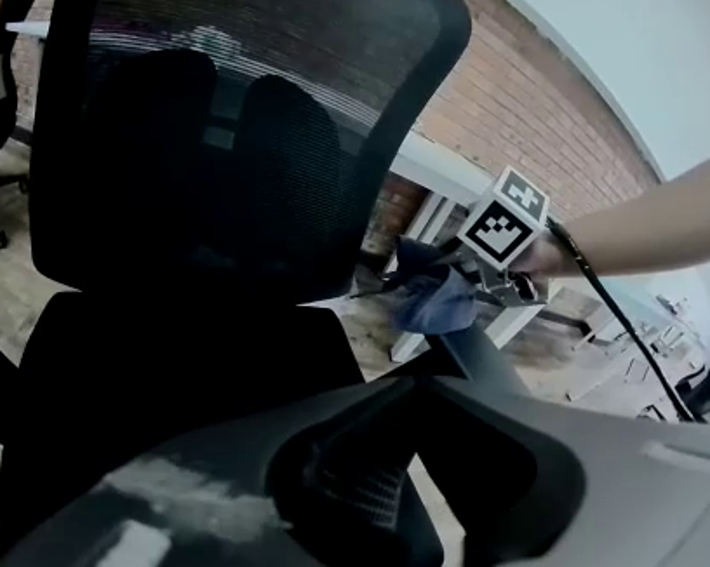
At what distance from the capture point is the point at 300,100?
0.829 feet

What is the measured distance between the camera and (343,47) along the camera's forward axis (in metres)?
0.230

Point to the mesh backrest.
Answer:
(249, 89)

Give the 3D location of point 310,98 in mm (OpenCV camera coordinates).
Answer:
(-57, -205, 255)

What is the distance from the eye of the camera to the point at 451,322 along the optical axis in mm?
299

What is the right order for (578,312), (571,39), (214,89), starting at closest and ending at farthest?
(214,89)
(571,39)
(578,312)

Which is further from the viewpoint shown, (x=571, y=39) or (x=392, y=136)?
(x=571, y=39)

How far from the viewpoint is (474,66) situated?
74.9 cm

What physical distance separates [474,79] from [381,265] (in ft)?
3.279

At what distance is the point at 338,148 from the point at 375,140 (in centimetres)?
5.0

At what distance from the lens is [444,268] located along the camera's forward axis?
1.036 ft

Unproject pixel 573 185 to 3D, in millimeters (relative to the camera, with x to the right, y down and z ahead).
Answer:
(1165, -511, 1045)

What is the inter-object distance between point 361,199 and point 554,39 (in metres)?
1.147

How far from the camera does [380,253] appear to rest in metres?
1.355

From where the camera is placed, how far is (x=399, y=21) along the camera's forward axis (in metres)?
0.222

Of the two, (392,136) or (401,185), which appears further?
(401,185)

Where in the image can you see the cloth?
[435, 300]

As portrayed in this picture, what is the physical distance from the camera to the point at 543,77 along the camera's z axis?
0.725m

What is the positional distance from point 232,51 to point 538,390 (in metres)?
1.742
